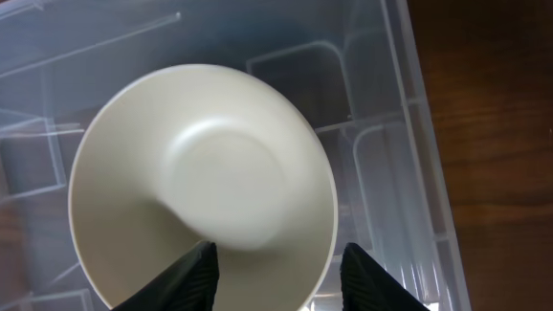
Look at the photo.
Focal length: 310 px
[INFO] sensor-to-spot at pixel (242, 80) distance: 173 millimeters
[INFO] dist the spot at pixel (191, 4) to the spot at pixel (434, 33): 197 millimeters
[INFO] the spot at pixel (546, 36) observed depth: 215 millimeters
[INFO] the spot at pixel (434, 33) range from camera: 228 millimeters
